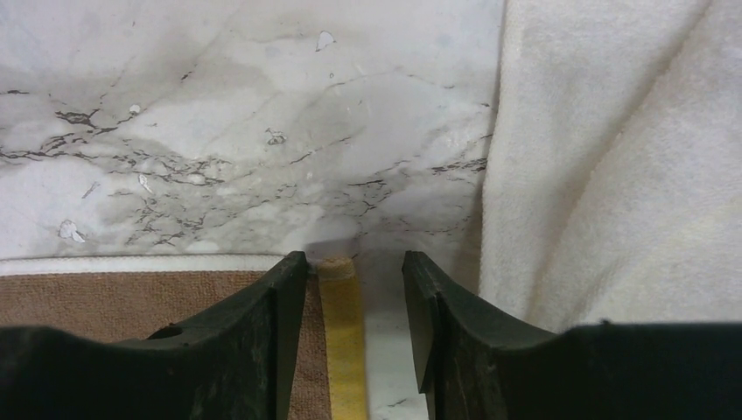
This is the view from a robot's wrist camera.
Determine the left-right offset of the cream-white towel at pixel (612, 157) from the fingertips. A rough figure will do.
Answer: Right: 9 centimeters
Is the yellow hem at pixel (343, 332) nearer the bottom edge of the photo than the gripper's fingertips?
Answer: Yes
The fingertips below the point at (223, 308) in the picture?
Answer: No
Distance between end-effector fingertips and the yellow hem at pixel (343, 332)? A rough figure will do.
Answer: ~3 centimeters
